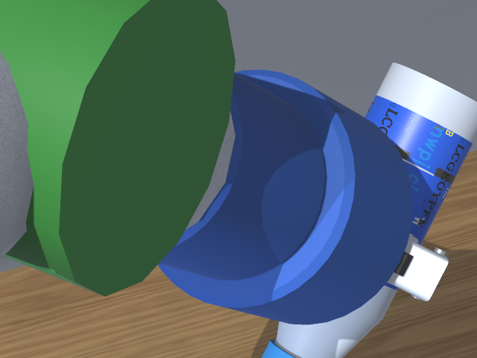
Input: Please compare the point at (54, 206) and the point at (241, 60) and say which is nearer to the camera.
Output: The point at (54, 206)
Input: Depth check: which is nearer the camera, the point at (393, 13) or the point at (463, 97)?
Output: The point at (463, 97)
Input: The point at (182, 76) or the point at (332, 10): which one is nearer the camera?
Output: The point at (182, 76)
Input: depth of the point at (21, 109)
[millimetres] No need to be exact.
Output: 372 mm
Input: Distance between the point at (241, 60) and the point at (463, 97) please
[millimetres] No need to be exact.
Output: 2334 mm
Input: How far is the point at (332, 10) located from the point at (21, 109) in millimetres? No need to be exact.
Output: 2738 mm
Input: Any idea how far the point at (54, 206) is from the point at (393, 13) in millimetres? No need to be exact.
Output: 2739 mm
